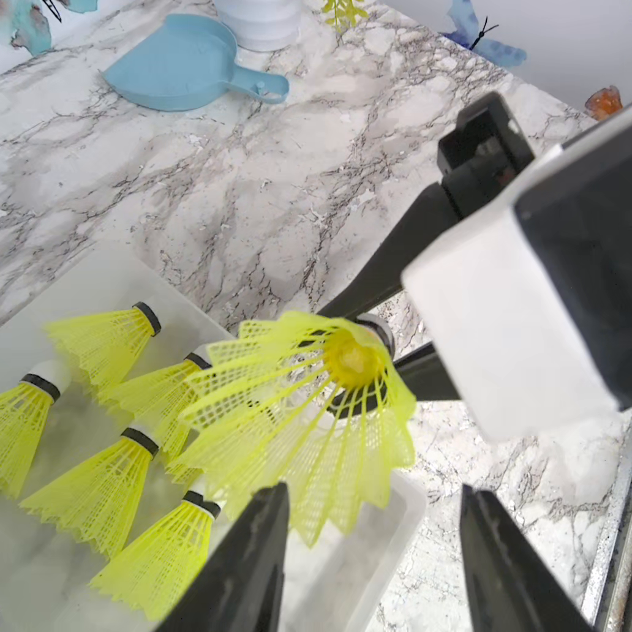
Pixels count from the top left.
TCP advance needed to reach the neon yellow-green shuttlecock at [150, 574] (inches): 2.8
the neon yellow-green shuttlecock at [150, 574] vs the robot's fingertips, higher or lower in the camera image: lower
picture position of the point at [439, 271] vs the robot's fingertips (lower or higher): higher
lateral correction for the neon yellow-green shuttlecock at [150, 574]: left
